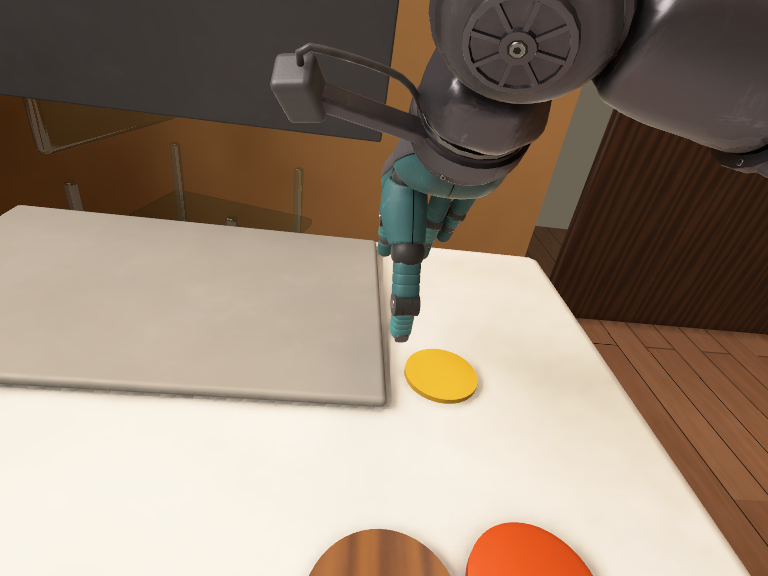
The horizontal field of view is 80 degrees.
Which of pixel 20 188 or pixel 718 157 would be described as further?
pixel 20 188

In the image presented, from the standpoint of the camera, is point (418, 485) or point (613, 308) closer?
point (418, 485)

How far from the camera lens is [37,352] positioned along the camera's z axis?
14.48 inches

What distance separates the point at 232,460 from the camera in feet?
1.053

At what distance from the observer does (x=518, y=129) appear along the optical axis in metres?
0.193

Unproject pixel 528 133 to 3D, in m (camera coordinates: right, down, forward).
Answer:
(0.064, -0.068, 0.201)

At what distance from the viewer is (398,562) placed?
271 millimetres

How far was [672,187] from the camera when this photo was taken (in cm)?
171.5

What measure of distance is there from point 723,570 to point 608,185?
163.0 cm

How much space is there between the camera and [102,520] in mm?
275

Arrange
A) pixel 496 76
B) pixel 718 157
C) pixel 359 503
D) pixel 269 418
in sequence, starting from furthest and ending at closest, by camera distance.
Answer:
1. pixel 269 418
2. pixel 359 503
3. pixel 718 157
4. pixel 496 76

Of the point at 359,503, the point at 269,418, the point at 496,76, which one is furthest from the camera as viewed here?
the point at 269,418

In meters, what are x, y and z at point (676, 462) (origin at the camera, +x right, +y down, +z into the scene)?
(0.900, 0.537, 1.398)

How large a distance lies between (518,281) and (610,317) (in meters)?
1.662

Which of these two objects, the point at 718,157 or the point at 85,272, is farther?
the point at 85,272

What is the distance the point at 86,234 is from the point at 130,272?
0.357ft

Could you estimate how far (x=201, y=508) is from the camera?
28.9cm

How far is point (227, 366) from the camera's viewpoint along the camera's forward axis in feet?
1.257

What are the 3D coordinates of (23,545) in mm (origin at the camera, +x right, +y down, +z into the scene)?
(-204, 146, 258)

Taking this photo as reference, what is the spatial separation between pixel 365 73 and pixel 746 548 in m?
1.491

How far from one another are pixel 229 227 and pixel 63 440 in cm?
33.9

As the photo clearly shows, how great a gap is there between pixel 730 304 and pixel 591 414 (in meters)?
2.111

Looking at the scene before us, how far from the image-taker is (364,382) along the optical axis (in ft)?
1.275
